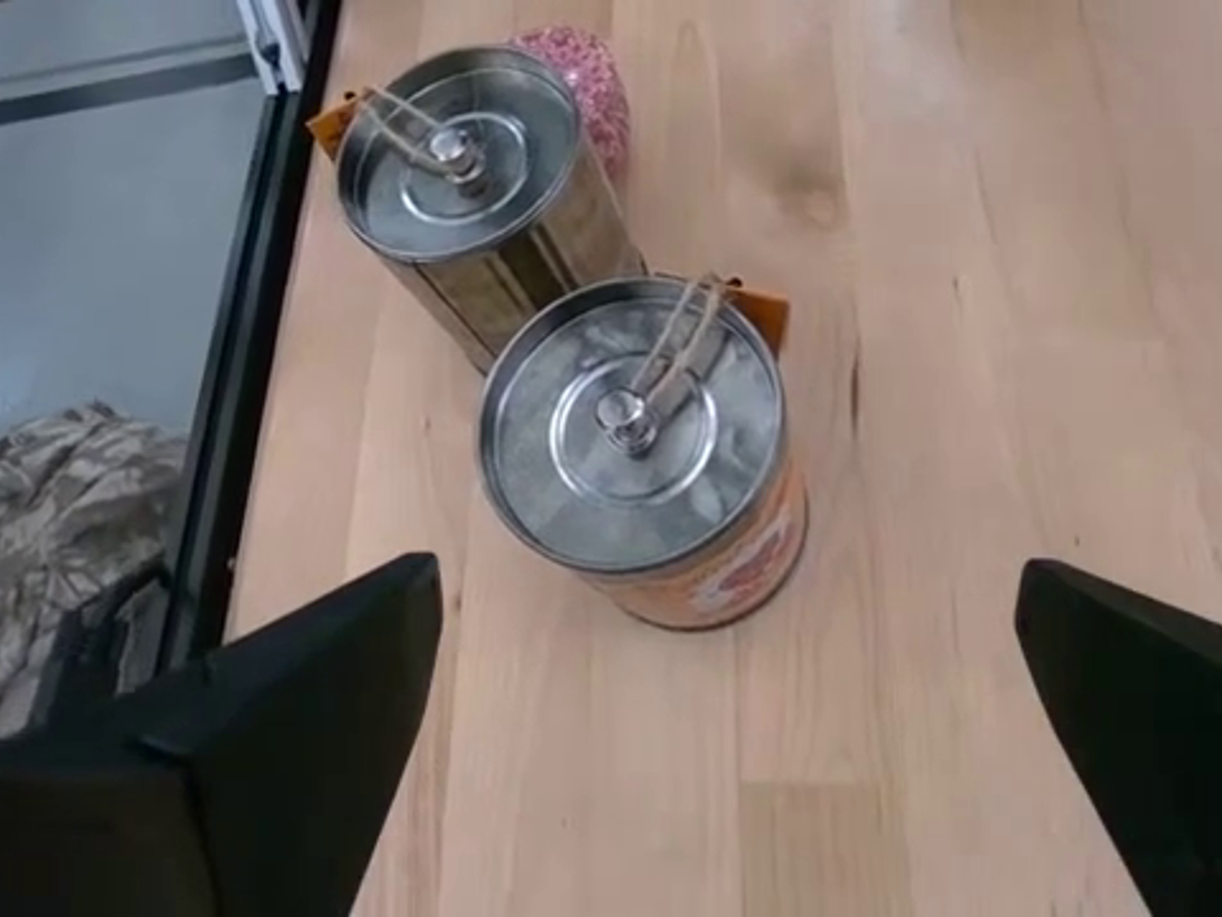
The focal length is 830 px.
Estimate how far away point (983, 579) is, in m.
0.25
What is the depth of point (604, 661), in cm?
26.6
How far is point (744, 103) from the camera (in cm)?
33.1
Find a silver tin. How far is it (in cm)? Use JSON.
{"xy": [502, 240], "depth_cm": 22.5}
